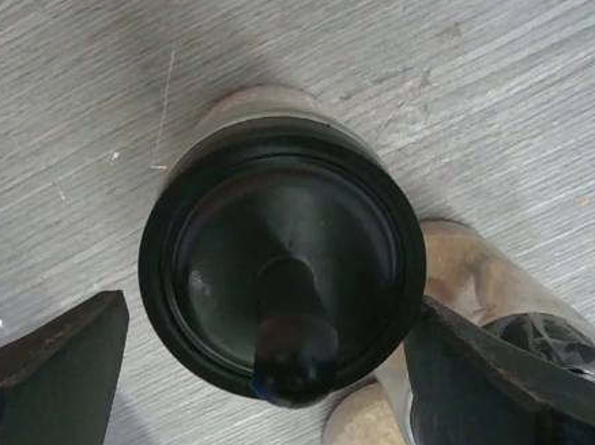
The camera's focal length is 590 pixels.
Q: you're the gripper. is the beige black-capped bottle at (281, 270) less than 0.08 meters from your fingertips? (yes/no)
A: yes
